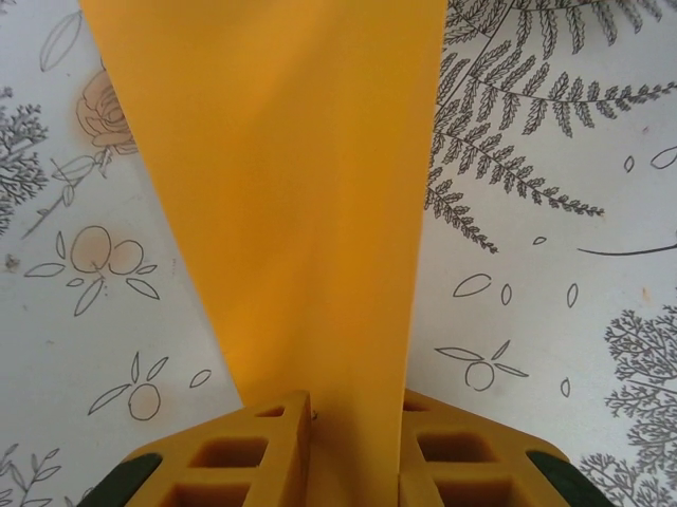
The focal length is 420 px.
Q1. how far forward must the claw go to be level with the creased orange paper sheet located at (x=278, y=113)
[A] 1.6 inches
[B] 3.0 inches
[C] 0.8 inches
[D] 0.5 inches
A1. A

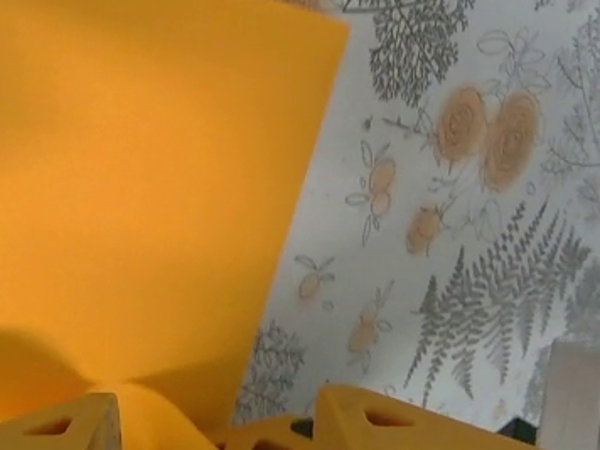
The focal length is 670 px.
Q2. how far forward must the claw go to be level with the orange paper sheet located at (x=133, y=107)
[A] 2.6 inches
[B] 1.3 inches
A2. A

